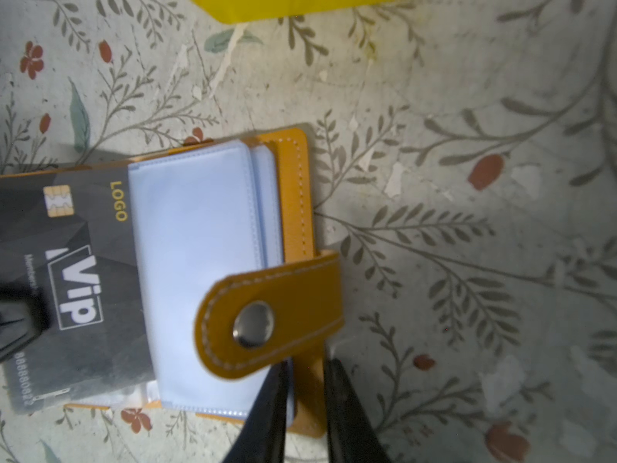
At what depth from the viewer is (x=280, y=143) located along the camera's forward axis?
0.090 m

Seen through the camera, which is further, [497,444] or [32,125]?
[32,125]

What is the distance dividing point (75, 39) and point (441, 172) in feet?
0.545

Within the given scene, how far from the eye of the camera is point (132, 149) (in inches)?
4.47

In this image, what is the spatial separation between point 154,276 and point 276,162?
0.064 metres

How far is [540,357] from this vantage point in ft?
0.256

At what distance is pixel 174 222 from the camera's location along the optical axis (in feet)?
0.320

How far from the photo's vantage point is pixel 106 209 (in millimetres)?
103

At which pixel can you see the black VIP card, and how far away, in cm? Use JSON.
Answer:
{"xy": [71, 257], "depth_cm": 10.3}

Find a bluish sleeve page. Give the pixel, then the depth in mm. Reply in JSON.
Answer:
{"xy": [200, 240], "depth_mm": 95}

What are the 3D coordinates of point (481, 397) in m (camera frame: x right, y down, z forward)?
(0.055, 0.050, 0.084)

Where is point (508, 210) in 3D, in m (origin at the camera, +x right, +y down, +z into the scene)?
(0.060, -0.006, 0.077)

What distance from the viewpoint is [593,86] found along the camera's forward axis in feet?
0.226

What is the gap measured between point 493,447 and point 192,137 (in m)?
0.148

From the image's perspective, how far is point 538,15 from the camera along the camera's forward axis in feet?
0.232

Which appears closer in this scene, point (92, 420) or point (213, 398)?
point (213, 398)

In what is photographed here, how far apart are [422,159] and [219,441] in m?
0.134

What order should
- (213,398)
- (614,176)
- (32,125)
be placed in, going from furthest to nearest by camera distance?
(32,125), (213,398), (614,176)

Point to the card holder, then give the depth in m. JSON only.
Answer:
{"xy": [292, 193], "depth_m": 0.090}

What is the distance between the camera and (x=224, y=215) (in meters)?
0.092
